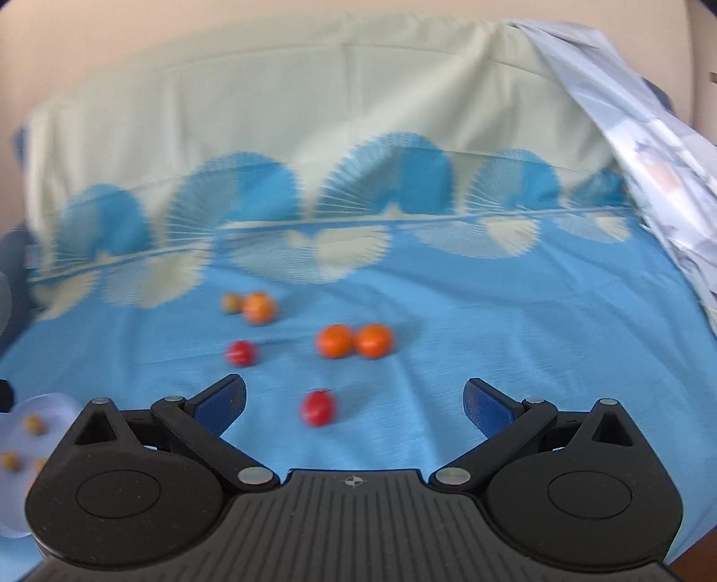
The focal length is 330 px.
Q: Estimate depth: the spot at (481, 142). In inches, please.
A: About 22 in.
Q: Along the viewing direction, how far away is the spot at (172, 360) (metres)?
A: About 0.35 m.
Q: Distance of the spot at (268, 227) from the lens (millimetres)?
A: About 520 mm.
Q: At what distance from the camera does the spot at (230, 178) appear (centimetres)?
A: About 52 cm.
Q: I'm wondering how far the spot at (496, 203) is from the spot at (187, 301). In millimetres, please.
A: About 594 mm.
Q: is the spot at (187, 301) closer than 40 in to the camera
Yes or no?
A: Yes.
